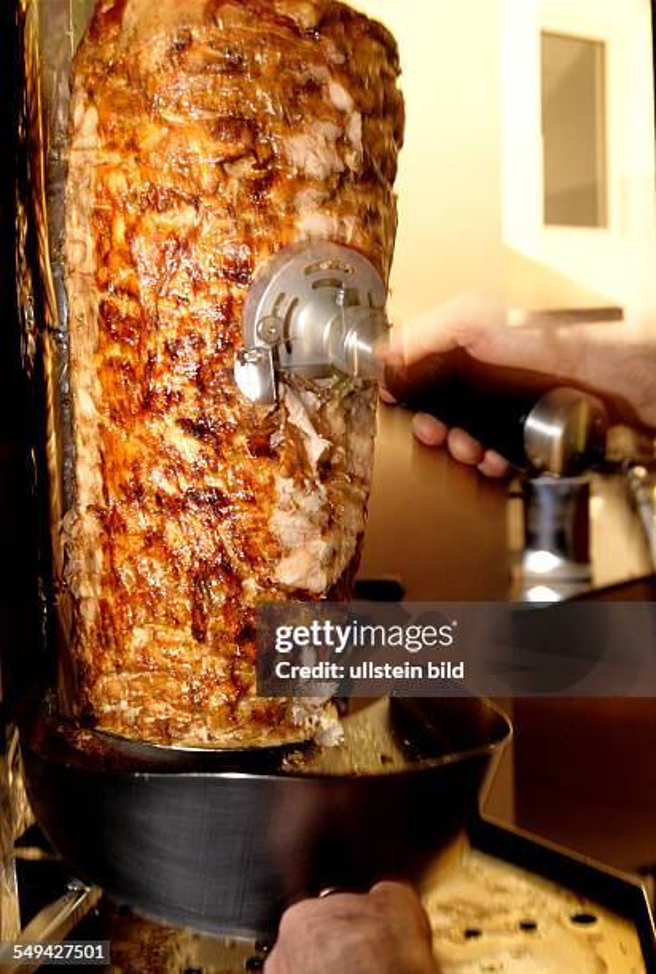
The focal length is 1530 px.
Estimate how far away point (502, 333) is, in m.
1.030
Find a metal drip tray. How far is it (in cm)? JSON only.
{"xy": [261, 809], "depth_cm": 102.7}
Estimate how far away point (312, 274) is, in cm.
101.5
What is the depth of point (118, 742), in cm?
107.6
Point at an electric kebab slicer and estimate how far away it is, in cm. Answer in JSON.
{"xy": [311, 319], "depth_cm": 101.2}
